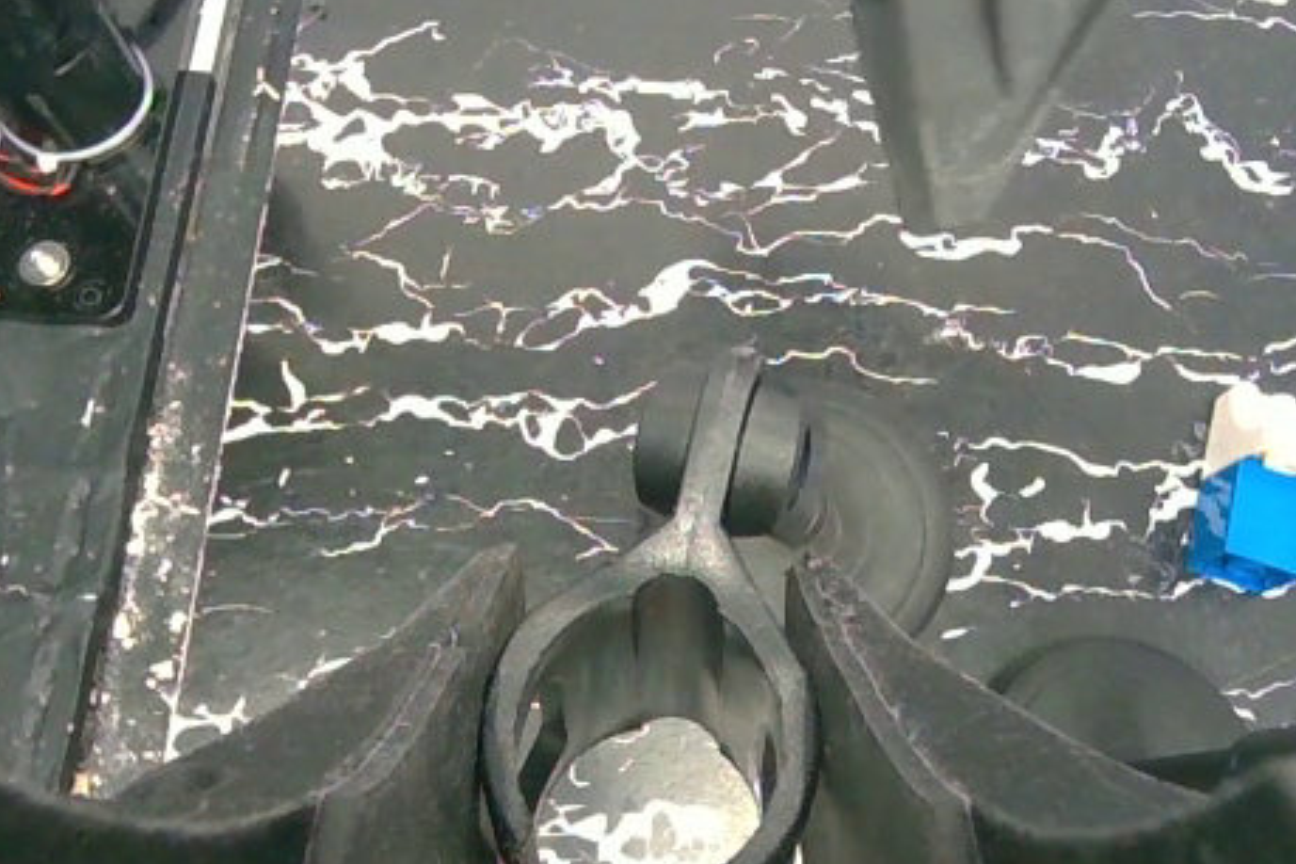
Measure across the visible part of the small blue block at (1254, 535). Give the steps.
Physical span ≈ 5.1 cm
Opposite edges: (1245, 591), (1266, 466)
Span in pixels = sqrt((1266 - 1245)^2 + (591 - 466)^2) = 127 px
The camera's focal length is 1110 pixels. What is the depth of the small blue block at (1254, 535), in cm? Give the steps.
Distance from the camera = focal length * physical span / span in pixels = 1110 * 5.1 / 127 = 44.6 cm
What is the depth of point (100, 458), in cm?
44.0
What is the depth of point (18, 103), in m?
0.425
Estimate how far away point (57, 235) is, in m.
0.463
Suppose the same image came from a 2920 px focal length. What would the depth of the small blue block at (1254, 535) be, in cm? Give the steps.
Distance from the camera = focal length * physical span / span in pixels = 2920 * 5.1 / 127 = 117.3 cm
